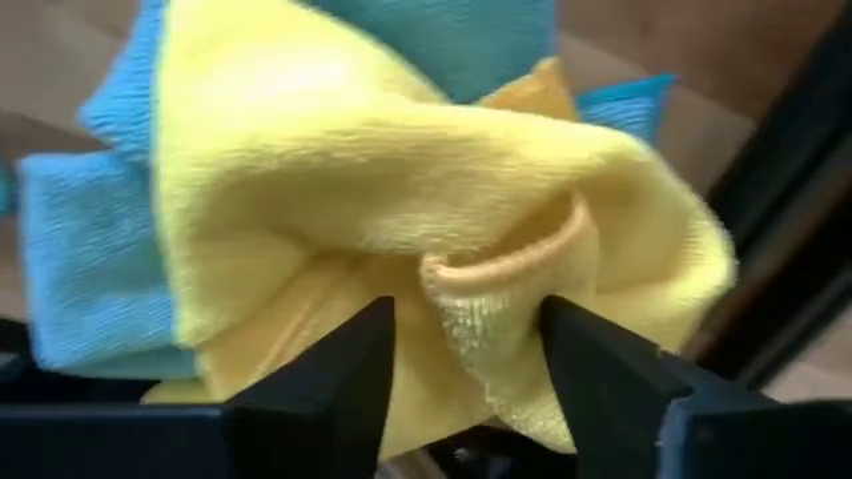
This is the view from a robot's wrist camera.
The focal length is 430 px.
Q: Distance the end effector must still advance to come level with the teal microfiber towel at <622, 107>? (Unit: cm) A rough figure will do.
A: 6 cm
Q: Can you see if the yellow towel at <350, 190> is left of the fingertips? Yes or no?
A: yes
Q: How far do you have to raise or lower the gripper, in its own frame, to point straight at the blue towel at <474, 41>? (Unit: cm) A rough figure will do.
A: up by 7 cm
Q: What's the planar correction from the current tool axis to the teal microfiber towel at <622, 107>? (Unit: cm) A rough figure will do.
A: right by 5 cm / up by 5 cm
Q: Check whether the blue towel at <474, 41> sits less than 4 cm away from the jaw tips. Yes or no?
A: no
